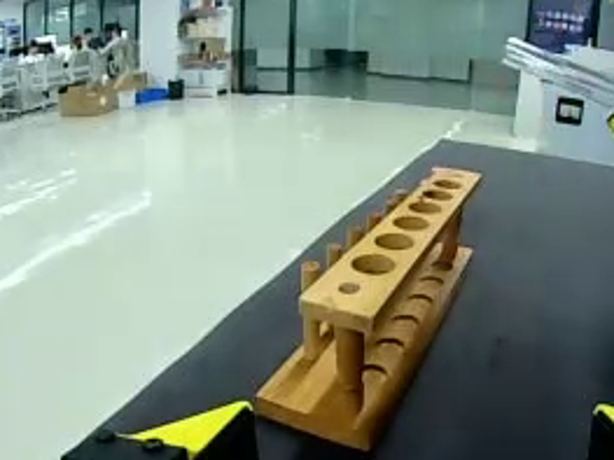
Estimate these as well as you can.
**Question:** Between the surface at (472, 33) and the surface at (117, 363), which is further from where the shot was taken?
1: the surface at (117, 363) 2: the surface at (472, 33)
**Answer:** 2

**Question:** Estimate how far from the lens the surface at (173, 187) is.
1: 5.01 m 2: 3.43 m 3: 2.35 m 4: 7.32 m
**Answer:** 2

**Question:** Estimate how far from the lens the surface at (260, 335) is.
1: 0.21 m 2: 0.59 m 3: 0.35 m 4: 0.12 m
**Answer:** 3

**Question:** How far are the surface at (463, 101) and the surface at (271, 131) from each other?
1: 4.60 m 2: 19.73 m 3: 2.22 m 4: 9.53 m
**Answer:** 3

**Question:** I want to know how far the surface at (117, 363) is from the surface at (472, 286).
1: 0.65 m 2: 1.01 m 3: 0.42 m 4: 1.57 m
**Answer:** 4

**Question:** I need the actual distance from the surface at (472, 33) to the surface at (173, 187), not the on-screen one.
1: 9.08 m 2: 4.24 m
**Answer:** 2

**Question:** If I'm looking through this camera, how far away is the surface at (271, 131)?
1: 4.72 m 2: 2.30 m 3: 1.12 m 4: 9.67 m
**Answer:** 1

